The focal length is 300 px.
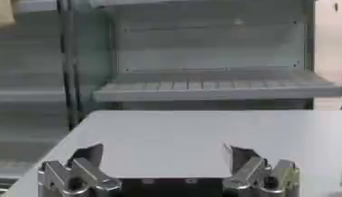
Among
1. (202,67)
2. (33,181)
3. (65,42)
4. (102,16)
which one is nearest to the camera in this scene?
(33,181)

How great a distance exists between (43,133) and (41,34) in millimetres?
522

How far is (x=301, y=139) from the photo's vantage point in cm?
50.5

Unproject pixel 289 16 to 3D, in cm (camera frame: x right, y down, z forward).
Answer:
(52.9, -36.9, 135.5)

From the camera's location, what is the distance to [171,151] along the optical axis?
475mm

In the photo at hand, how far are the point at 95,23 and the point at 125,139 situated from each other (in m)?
0.81

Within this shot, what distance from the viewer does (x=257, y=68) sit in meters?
1.41

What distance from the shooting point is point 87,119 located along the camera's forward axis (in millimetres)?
637

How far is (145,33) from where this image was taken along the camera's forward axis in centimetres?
141.3

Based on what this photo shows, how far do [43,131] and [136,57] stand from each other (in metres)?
0.64

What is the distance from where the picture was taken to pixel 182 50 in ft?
4.65

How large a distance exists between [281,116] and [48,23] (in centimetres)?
124.2

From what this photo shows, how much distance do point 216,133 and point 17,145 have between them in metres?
1.34

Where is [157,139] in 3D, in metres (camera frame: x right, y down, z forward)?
(-0.025, 0.071, 0.520)

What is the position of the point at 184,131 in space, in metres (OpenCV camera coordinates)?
(0.024, 0.060, 0.553)

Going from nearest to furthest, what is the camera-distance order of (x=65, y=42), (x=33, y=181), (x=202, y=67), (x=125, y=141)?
1. (x=33, y=181)
2. (x=125, y=141)
3. (x=65, y=42)
4. (x=202, y=67)

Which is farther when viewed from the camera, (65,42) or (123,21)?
(123,21)

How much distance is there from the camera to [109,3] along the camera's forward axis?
106.9 cm

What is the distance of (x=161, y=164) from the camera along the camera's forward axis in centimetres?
43.6

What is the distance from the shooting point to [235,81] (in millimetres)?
1221

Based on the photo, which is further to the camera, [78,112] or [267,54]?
[267,54]

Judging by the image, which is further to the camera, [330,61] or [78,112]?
[330,61]

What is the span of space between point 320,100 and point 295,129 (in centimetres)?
103.0
